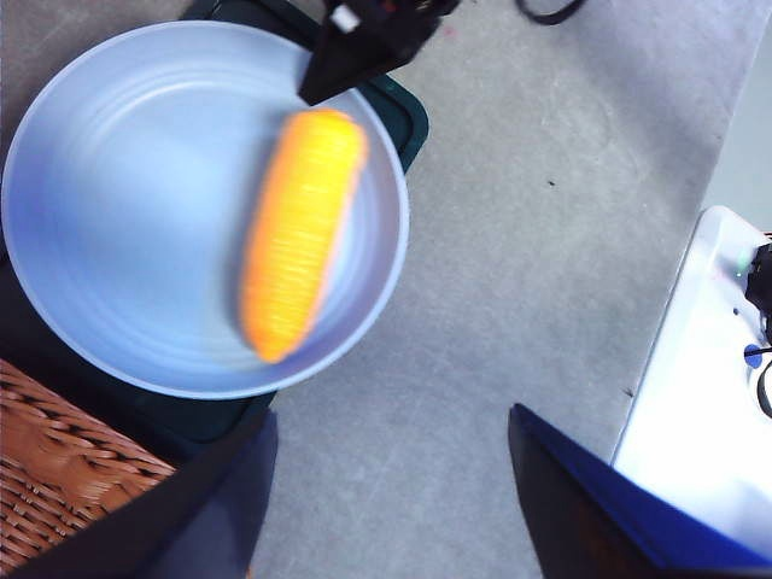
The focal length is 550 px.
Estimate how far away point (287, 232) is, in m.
0.290
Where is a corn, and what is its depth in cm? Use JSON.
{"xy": [298, 228], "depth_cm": 29.2}
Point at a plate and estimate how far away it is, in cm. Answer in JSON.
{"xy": [110, 204], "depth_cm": 30.6}
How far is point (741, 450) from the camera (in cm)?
41.2
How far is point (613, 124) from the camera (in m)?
0.442
